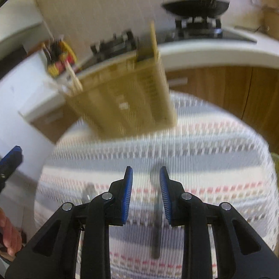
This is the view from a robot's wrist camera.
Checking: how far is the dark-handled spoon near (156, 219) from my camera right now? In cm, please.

~17.4 centimetres

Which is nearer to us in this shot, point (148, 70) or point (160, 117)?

point (148, 70)

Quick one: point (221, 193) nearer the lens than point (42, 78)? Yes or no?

yes

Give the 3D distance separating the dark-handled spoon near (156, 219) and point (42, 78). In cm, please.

~92.5 centimetres

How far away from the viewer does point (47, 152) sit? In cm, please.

~64.2 centimetres

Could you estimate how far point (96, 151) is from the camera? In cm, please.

~30.2 centimetres

